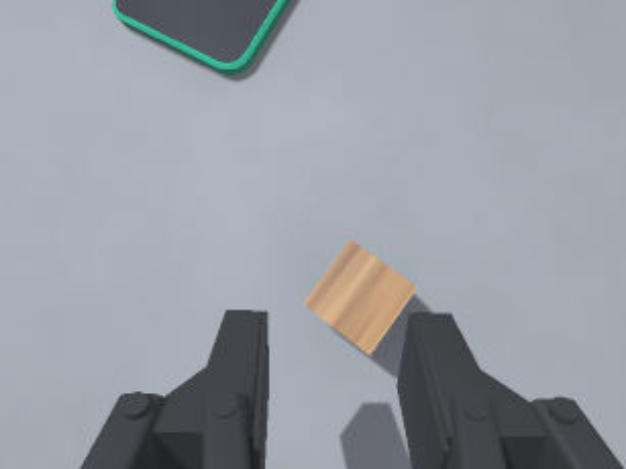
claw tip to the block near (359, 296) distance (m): 0.047
